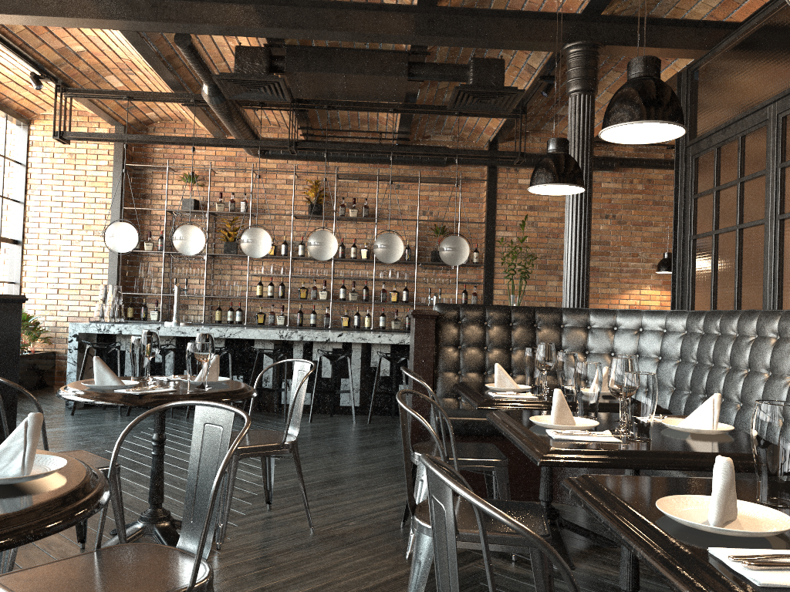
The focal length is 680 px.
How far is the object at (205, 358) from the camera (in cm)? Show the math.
Endpoints: (204, 333), (204, 389)
True size ≈ 25.4 cm
Apparent size = 389 - 333 = 56 px
Depth = focal length * true size / apparent size = 680 * 25.4 / 56 = 308.4 cm
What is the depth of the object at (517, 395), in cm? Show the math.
Endpoints: (488, 396), (540, 396)
True size ≈ 23.8 cm
Apparent size = 540 - 488 = 52 px
Depth = focal length * true size / apparent size = 680 * 23.8 / 52 = 311.2 cm
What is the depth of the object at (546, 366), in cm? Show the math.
Endpoints: (547, 343), (544, 396)
True size ≈ 27.7 cm
Apparent size = sqrt((547 - 544)^2 + (396 - 343)^2) = 53 px
Depth = focal length * true size / apparent size = 680 * 27.7 / 53 = 355.4 cm
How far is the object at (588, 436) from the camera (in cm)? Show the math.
Endpoints: (547, 435), (614, 436)
True size ≈ 21.0 cm
Apparent size = sqrt((614 - 547)^2 + (436 - 435)^2) = 67 px
Depth = focal length * true size / apparent size = 680 * 21.0 / 67 = 213.1 cm
